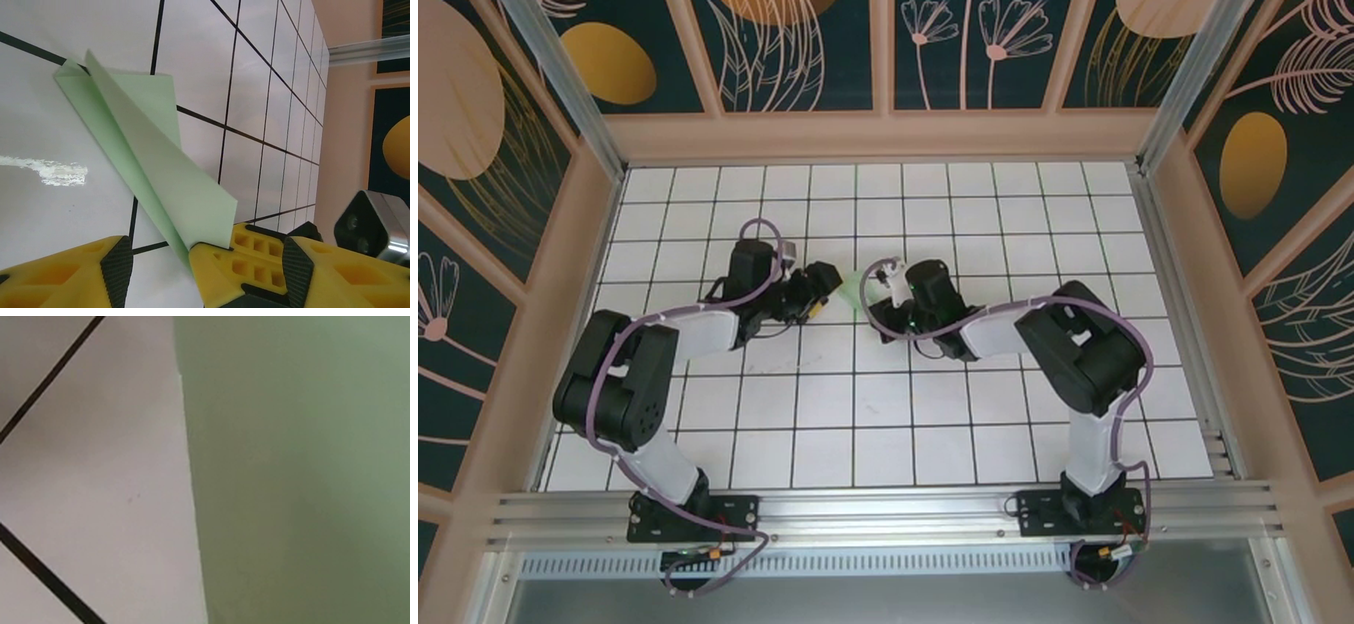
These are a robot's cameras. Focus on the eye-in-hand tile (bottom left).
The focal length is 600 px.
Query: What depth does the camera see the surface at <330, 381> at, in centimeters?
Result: 14.8 cm.
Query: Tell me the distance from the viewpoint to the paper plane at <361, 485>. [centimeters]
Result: It's 13.3 cm away.
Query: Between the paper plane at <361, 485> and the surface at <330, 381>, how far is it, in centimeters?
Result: approx 3.0 cm
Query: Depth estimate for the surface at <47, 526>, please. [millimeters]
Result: Maybe 167 mm.
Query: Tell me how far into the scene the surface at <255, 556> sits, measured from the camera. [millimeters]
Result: 136 mm.
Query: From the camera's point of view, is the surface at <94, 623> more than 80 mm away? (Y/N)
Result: Y.
